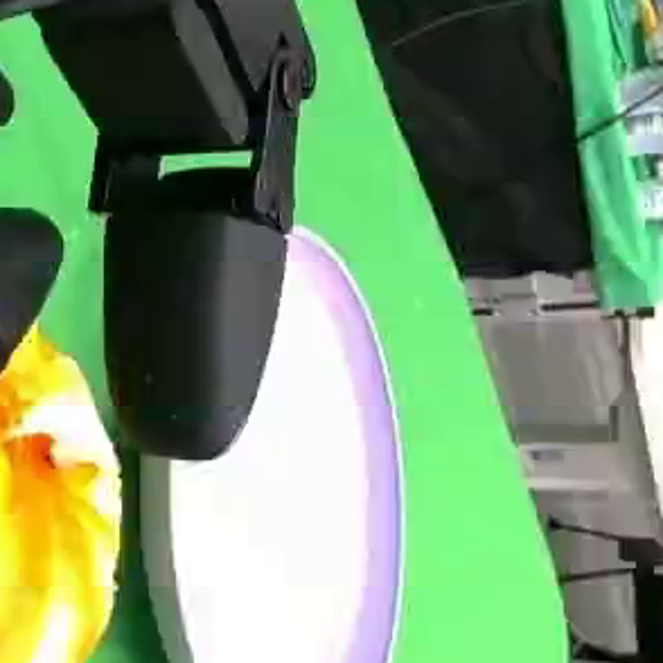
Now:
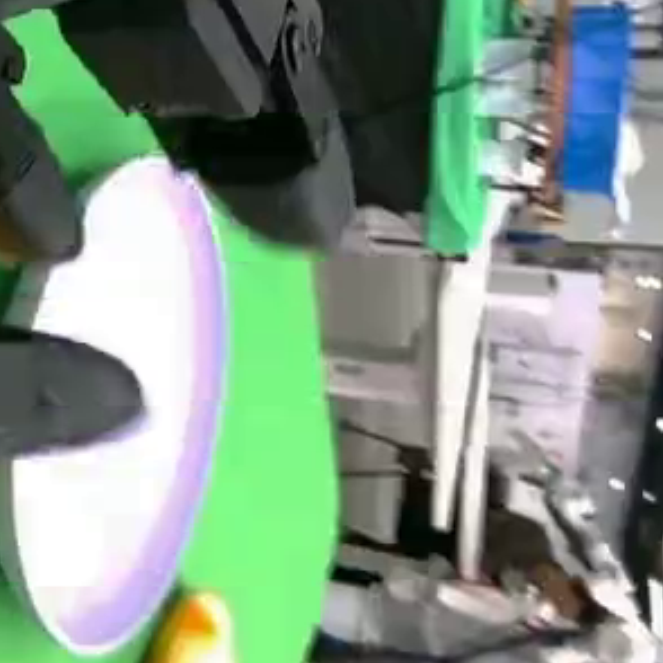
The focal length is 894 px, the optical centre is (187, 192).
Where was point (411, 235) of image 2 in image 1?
[585, 296]
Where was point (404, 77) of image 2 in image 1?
[541, 130]
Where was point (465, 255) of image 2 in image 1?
[650, 310]
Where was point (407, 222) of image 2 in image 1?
[577, 282]
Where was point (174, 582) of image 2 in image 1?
out of view
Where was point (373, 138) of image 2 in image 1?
[520, 200]
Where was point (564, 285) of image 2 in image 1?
out of view
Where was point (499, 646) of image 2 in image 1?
out of view
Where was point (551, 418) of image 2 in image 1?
out of view
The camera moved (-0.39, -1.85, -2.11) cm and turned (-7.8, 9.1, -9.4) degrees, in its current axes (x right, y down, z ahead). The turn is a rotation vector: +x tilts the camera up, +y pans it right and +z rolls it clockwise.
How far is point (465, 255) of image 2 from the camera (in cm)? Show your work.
Same point in image 1: (650, 310)
Lens distortion: small
Corrected for the turn = (650, 310) rotated by (7.8, -9.1, 9.4) degrees = (465, 242)
Parallax in y = 242 - 255 = -13 px
Pixels from centre = 242 - 192 = 50 px
Depth = (focal length · move down - pixels from centre · move ahead) / parallax = (894 · (-1.85) - 50 · (-2.11)) / (-13) = (-1653.9 - (-105.5)) / (-13) = -1548.4 / (-13) = 119.1 cm
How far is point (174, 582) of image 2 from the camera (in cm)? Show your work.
Same point in image 1: out of view, so can't triangulate
Depth by eye ≈ 47.7 cm
